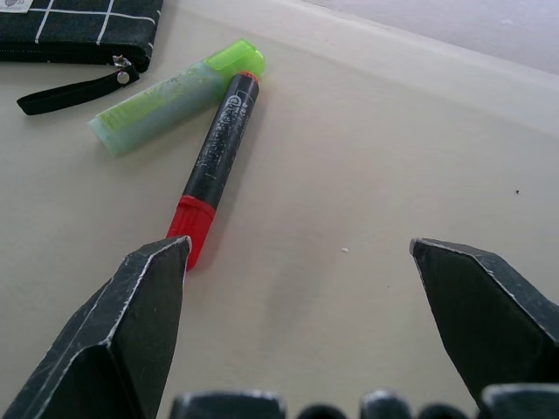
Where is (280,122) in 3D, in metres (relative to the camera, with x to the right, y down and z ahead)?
(0.003, -0.050, 0.198)

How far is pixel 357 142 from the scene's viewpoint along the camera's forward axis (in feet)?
0.638

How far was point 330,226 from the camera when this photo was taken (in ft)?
0.557

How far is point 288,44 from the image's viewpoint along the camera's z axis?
0.231m

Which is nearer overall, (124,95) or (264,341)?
(264,341)

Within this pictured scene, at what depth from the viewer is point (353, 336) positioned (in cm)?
14.2

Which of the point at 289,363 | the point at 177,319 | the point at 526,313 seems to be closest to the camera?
the point at 526,313

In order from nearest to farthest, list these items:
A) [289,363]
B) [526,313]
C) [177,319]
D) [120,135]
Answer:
[526,313], [177,319], [289,363], [120,135]

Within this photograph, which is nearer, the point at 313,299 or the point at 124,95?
the point at 313,299

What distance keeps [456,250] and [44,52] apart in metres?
0.259

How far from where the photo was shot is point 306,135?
0.195m

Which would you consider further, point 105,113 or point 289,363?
point 105,113

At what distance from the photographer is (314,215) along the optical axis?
0.172m

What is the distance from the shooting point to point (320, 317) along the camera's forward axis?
0.484ft

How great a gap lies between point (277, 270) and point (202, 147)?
0.078 m

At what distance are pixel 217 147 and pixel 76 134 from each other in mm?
81

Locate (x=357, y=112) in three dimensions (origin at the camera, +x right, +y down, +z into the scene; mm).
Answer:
(49, -58, 205)

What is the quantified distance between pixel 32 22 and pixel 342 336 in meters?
0.265

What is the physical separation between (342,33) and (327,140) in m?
0.098

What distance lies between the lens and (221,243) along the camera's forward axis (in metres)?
0.164

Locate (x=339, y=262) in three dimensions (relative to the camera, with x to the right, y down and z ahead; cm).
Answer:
(3.0, 2.4, 16.0)

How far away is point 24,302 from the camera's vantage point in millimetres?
147

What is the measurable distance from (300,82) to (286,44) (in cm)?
3.7
